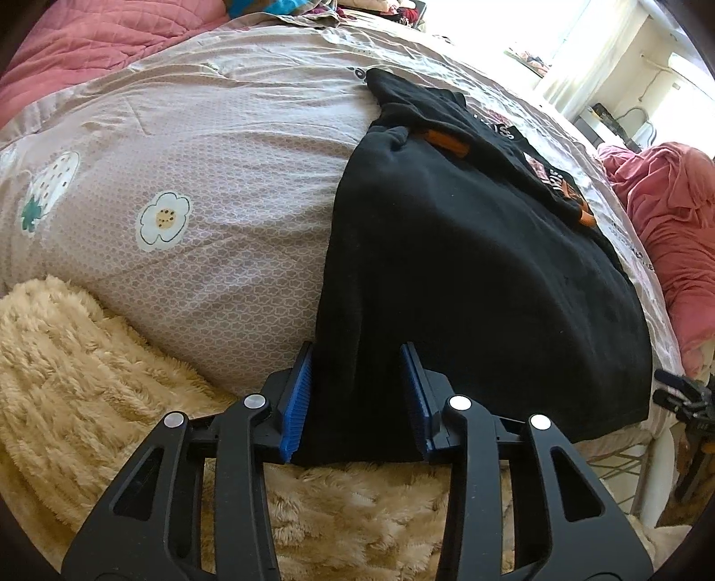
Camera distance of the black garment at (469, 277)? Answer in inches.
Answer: 5.1
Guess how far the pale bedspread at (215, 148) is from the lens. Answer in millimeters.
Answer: 144
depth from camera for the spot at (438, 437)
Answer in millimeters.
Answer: 66
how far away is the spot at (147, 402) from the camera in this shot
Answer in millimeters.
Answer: 86
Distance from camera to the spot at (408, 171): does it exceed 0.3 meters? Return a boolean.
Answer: false
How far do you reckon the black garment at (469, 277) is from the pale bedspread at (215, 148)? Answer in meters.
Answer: 0.170
